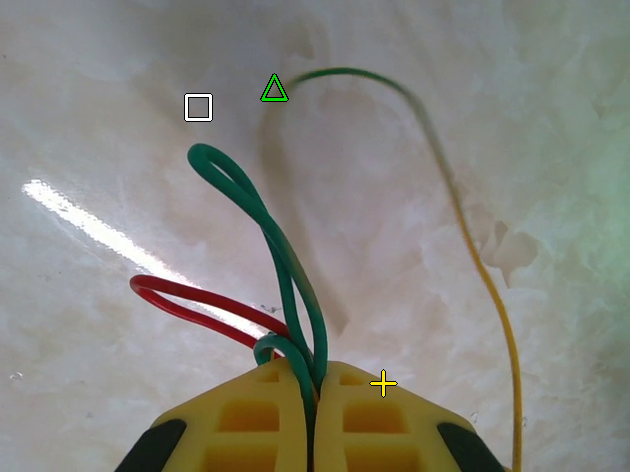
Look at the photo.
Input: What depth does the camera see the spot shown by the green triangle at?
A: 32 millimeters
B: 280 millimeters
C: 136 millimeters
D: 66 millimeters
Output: C
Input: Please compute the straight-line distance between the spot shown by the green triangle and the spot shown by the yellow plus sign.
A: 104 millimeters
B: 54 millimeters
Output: A
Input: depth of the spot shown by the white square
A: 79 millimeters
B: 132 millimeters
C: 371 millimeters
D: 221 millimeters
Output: B
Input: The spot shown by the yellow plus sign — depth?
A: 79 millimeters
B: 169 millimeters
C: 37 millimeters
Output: A
